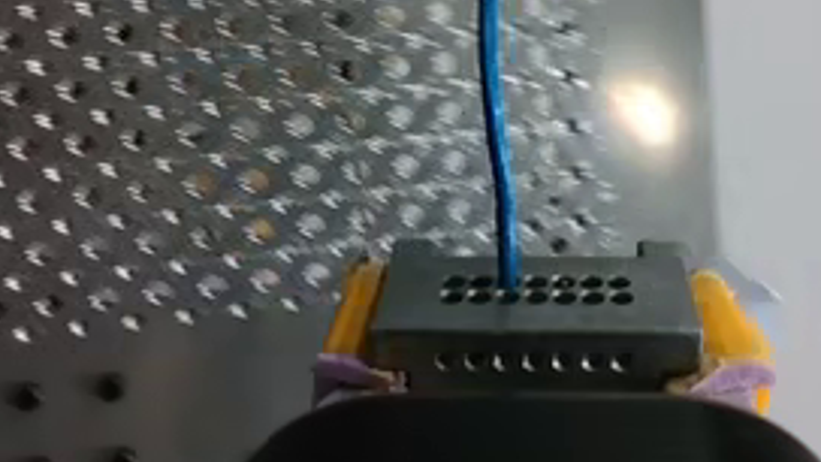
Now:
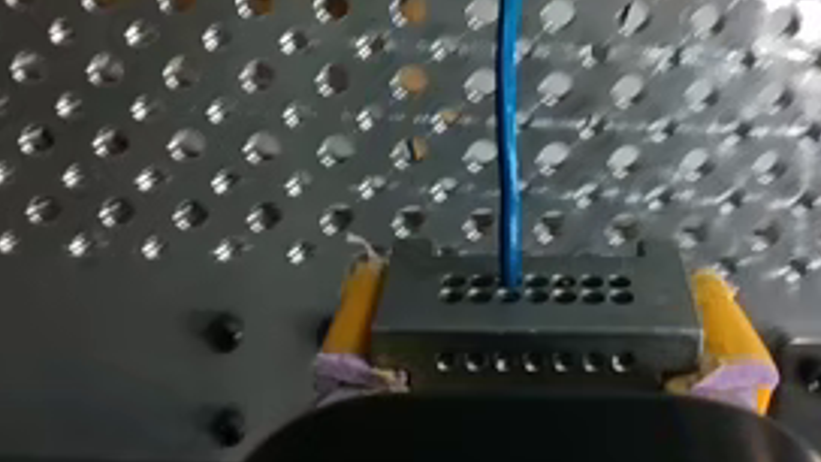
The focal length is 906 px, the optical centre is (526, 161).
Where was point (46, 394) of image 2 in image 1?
out of view
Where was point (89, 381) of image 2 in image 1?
out of view
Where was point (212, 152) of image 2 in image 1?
[2, 261]
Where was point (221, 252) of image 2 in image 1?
[17, 334]
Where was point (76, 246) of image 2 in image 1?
out of view
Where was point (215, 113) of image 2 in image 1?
[2, 232]
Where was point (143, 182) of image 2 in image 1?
out of view
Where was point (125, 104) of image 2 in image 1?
out of view
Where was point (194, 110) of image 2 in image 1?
out of view
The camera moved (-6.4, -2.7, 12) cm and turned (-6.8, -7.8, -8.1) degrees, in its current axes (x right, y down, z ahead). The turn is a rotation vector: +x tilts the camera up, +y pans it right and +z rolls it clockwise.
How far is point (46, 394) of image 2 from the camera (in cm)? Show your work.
Same point in image 1: out of view, so can't triangulate
Depth: about 26.4 cm
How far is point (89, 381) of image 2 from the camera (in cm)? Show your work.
Same point in image 1: out of view, so can't triangulate
Depth: about 26.3 cm
